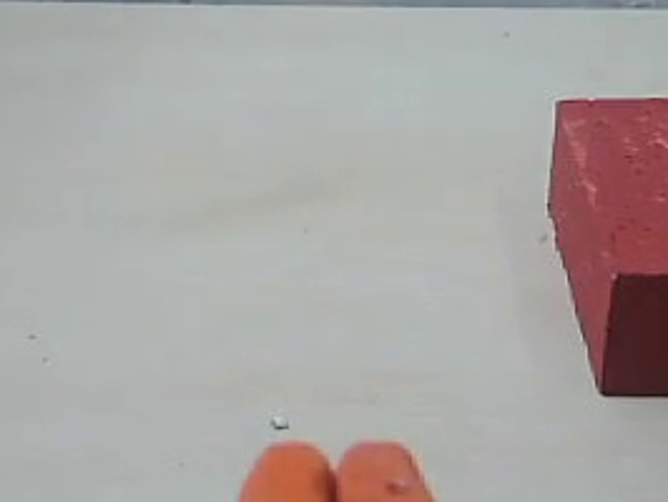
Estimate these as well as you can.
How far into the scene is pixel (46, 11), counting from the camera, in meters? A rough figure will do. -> 0.67 m.
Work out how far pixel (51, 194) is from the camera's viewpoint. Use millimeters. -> 512 mm.
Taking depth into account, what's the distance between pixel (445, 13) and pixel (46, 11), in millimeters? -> 219 mm.
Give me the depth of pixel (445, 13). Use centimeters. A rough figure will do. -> 67 cm.
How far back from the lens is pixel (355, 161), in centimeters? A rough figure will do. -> 54 cm.
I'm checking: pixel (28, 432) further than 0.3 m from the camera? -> Yes.
